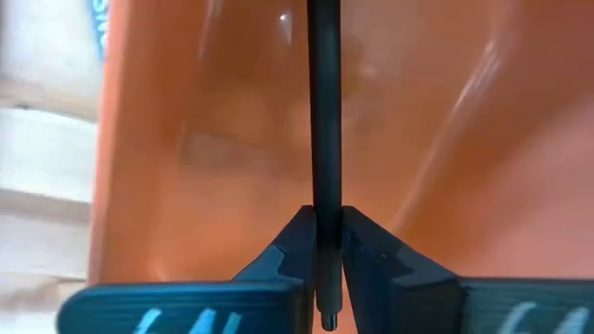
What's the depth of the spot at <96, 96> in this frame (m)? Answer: 0.104
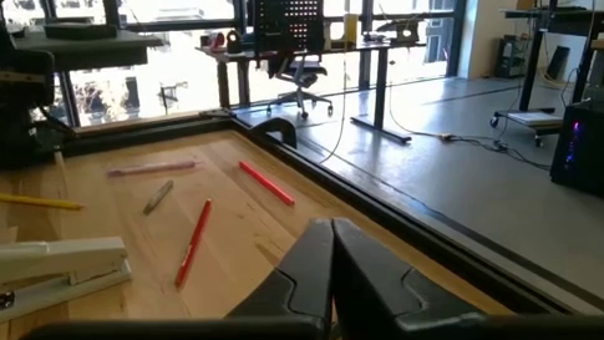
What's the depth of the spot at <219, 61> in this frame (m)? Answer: 2.532
